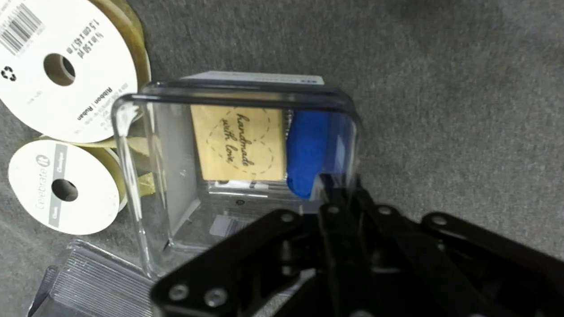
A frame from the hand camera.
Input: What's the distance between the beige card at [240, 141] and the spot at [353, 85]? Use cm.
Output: 9.1
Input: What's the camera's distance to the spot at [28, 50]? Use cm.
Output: 20.8
